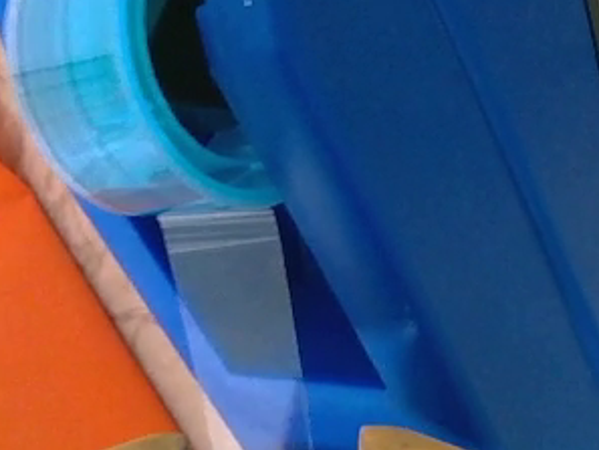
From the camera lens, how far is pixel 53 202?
0.24 m

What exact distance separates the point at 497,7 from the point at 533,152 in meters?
0.02

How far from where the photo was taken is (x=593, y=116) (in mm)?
114

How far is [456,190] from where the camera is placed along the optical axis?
0.298 ft

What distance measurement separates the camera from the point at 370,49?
0.08m

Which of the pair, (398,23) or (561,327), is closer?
(398,23)

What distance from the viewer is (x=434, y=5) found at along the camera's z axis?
0.09m

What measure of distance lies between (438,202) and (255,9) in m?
0.03

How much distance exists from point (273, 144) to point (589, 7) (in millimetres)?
62

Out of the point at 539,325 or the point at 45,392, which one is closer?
the point at 539,325

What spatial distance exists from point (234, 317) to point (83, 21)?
1.47 inches

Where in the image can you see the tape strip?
(236, 305)

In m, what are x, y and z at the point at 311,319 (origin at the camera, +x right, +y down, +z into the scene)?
(0.002, 0.012, 0.106)

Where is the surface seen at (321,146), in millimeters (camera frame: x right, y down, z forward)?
(2, -8, 80)

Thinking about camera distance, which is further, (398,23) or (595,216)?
(595,216)

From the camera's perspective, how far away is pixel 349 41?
0.262 ft

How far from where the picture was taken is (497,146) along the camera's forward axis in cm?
9.6

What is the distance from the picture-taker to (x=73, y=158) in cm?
8.4
